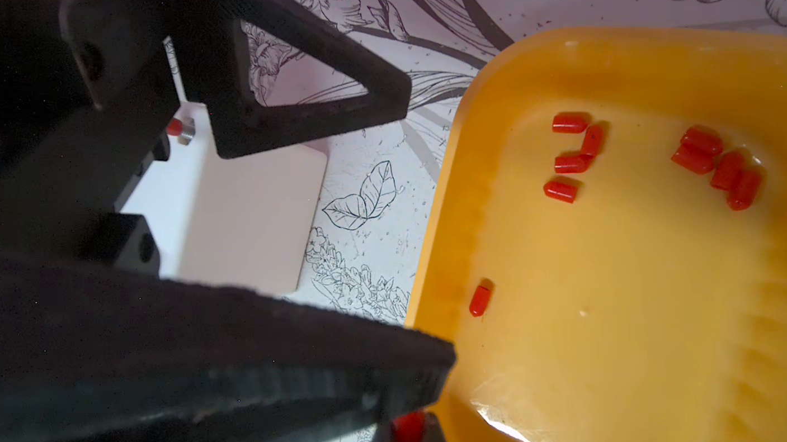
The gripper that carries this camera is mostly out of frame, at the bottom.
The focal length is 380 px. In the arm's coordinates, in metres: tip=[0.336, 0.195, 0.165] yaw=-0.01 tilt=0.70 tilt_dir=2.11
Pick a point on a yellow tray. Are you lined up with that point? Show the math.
Yellow tray: pixel (645, 409)
Where the gripper would land, going straight down: (407, 438)
Gap right in the image ≈ 0.072 m
Gap up in the image ≈ -0.029 m (as if seen from straight overhead; perspective puts the point's pixel above the landing spot)
Image right, in the arm's axes = (cos(yaw), sin(yaw)) = (cos(-0.01), sin(-0.01)) = (1.000, -0.010)
Image up, in the arm's axes = (-sin(yaw), cos(yaw)) = (0.010, 1.000)
Move = gap right × image right + gap up × image up = 0.072 × (1.000, -0.010) + (-0.029) × (0.010, 1.000) = (0.072, -0.030) m
New position = tip + move = (0.336, 0.195) + (0.072, -0.030) = (0.408, 0.165) m
Length of the move = √(0.072² + (-0.030)²) = 0.078 m
Lined up (within 0.02 m)? 0.078 ≥ 0.02, so no
